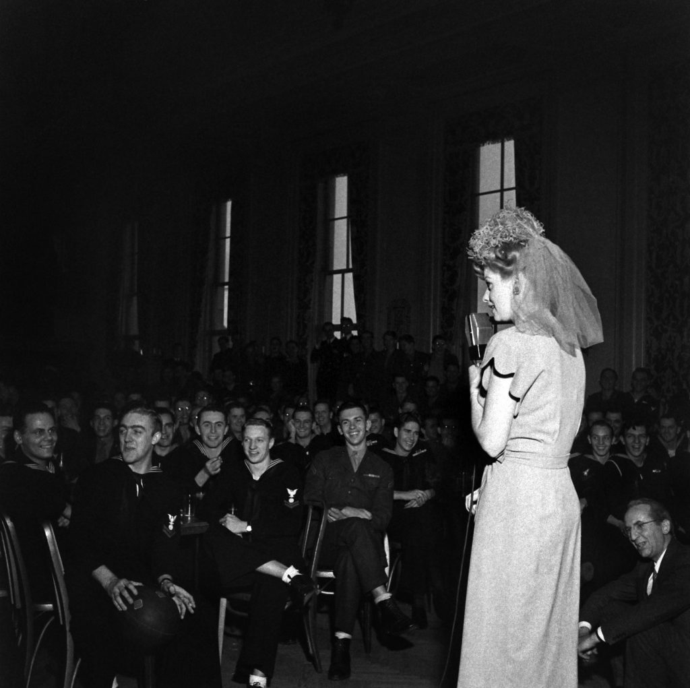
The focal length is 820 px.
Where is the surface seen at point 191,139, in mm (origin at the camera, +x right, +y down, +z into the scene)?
(-2556, -3400, 13648)

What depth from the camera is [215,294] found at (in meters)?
13.9

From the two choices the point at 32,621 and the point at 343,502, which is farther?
the point at 343,502

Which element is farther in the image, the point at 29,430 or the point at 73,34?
the point at 73,34

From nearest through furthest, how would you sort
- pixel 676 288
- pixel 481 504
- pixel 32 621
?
pixel 481 504, pixel 32 621, pixel 676 288

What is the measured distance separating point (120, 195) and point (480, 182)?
7.78m

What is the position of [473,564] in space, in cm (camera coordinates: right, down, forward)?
(32, 54, 203)

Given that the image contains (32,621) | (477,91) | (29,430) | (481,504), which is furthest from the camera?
(477,91)

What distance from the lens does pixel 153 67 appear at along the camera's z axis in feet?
41.2

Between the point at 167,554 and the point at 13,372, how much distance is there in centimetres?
1178

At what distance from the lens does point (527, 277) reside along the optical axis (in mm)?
2025

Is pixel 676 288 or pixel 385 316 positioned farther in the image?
pixel 385 316

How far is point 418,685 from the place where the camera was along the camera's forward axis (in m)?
3.72

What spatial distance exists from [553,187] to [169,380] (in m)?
5.97

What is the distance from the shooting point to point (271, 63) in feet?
36.8

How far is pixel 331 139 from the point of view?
12.0 m

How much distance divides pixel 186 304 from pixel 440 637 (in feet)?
33.8

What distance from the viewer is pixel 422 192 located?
1087 cm

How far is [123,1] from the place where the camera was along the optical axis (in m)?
11.9

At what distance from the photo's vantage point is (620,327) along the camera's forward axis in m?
8.88

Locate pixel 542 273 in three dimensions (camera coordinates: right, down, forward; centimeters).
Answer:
(49, -17, 202)

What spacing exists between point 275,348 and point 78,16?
19.4 feet

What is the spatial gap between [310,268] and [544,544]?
1034 cm
